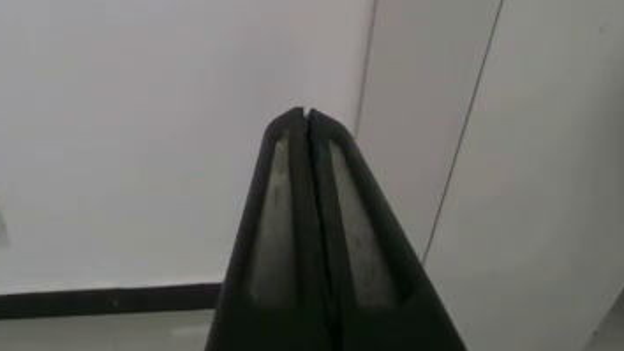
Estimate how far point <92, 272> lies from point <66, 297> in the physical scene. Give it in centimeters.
7.2 cm
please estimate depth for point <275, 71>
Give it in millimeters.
719 mm
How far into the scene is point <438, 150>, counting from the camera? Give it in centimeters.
51.0 cm
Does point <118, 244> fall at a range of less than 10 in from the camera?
No
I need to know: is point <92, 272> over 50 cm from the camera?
Yes
